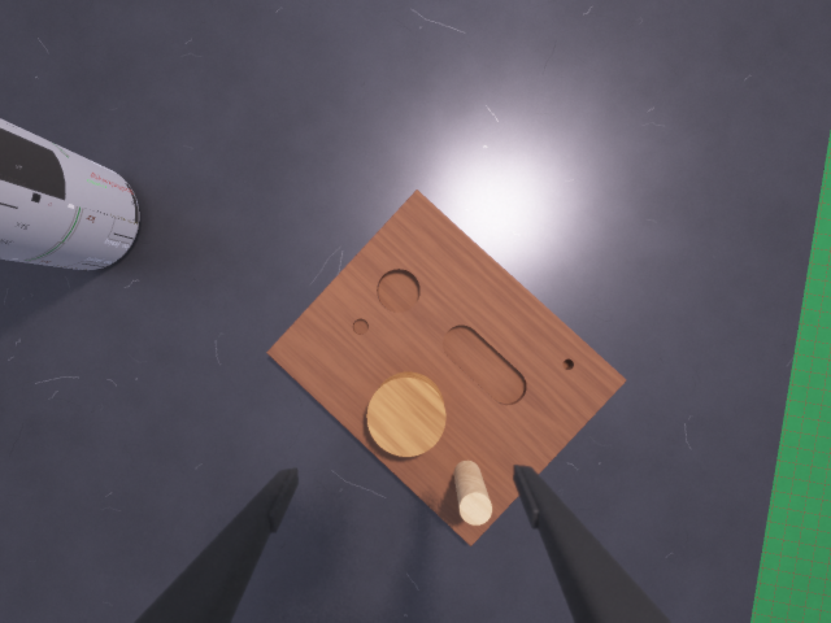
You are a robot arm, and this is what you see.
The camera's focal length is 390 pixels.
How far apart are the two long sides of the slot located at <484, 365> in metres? About 0.022 m.
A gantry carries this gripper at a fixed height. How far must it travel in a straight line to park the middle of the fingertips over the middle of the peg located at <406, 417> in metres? About 0.010 m.
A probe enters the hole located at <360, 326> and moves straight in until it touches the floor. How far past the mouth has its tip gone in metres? About 0.003 m.
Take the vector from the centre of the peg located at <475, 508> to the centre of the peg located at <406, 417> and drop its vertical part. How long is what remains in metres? About 0.051 m.
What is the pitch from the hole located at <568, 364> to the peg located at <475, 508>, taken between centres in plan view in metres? About 0.085 m.
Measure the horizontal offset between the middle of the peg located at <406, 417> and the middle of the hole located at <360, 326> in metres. About 0.054 m.
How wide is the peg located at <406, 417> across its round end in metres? About 0.041 m.
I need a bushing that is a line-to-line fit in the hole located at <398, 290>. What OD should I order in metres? About 0.025 m.
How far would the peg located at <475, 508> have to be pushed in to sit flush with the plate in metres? About 0.041 m.
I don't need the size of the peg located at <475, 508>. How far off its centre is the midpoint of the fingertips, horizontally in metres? About 0.054 m.
